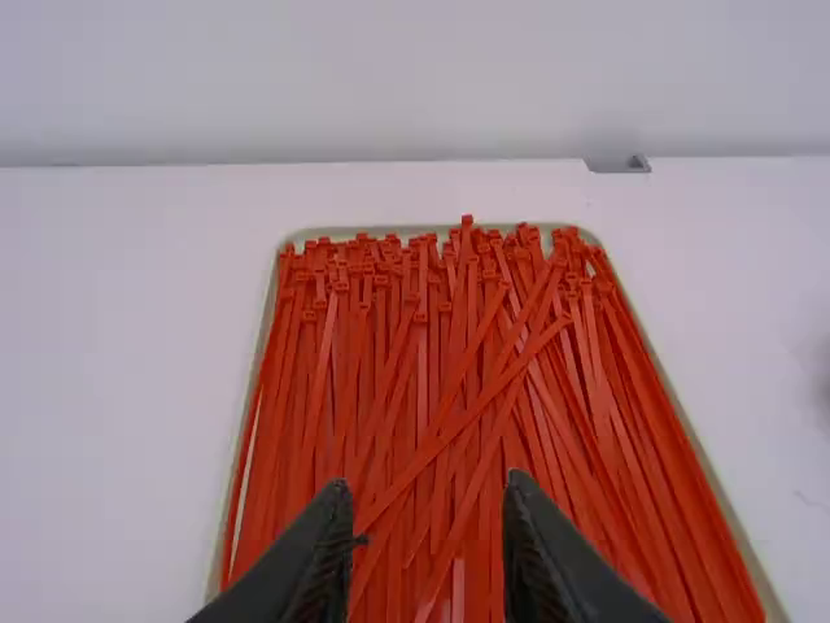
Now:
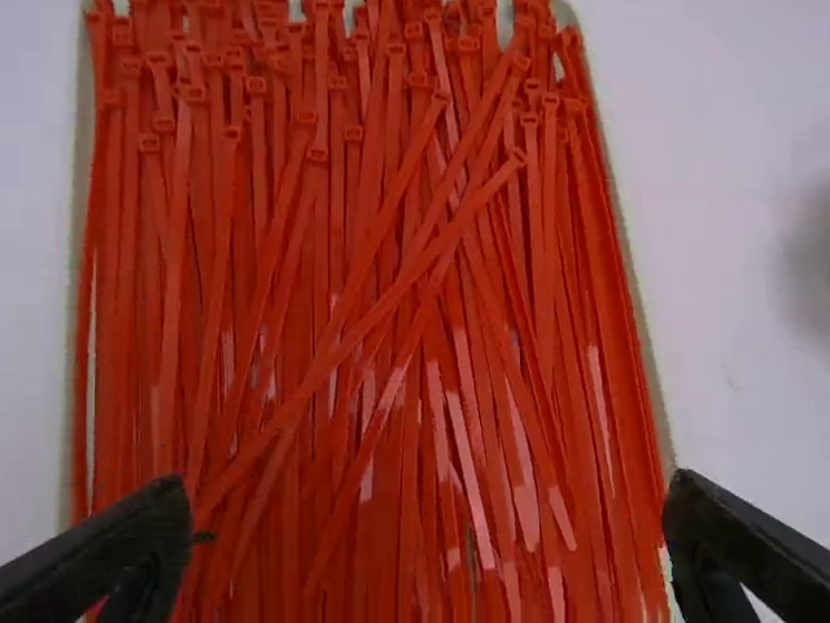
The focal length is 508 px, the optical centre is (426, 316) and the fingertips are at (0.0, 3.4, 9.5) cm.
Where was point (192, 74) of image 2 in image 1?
[341, 276]
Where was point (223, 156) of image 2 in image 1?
[357, 321]
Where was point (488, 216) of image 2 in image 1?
[547, 355]
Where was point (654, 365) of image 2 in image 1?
[705, 456]
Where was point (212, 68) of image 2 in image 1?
[353, 273]
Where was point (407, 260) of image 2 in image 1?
[487, 384]
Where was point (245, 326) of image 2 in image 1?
[365, 429]
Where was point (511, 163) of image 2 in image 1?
[561, 321]
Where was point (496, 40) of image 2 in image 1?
[541, 255]
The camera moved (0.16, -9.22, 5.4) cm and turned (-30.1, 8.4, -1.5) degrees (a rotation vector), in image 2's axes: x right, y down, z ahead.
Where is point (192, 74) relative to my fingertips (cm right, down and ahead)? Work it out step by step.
Same point in image 1: (341, 276)
Lens distortion: small
Corrected for the turn = (341, 276) rotated by (30.1, -8.4, 1.5) degrees = (238, -48)
Shift in y = -48 - 74 = -122 px
Pixels from centre = -48 - 316 = -364 px
Depth = (focal length * move down - pixels from centre * move ahead) / shift = (508 * (-9.22) - (-364) * 5.4) / (-122) = (-4683.76 - (-1965.6)) / (-122) = -2718.16 / (-122) = 22.3 cm
Right of the camera = (x - centre x) * depth / focal length = (192 - 426) * 22.3 / 508 = -10.3 cm
Down from the camera = (y - centre y) * depth / focal length = (74 - 316) * 22.3 / 508 = -10.6 cm
From the fingertips = (right, down, depth) - fingertips = (-10.3, -10.6, 22.3) - (0.0, 3.4, 9.5) = (-10.3, -14.0, 12.8) cm
Between the fingers? no
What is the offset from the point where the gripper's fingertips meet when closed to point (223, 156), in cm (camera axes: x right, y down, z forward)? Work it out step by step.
Same point in image 1: (357, 321)
Lens distortion: small
Corrected for the turn = (357, 321) rotated by (30.1, -8.4, 1.5) degrees = (264, 19)
Shift in y = 19 - 156 = -137 px
Pixels from centre = 19 - 316 = -297 px
Depth = (focal length * move down - pixels from centre * move ahead) / shift = (508 * (-9.22) - (-297) * 5.4) / (-137) = (-4683.76 - (-1603.8)) / (-137) = -3079.96 / (-137) = 22.5 cm
Right of the camera = (x - centre x) * depth / focal length = (223 - 426) * 22.5 / 508 = -9.0 cm
Down from the camera = (y - centre y) * depth / focal length = (156 - 316) * 22.5 / 508 = -7.1 cm
From the fingertips = (right, down, depth) - fingertips = (-9.0, -7.1, 22.5) - (0.0, 3.4, 9.5) = (-9.0, -10.5, 13.0) cm
Between the fingers? no
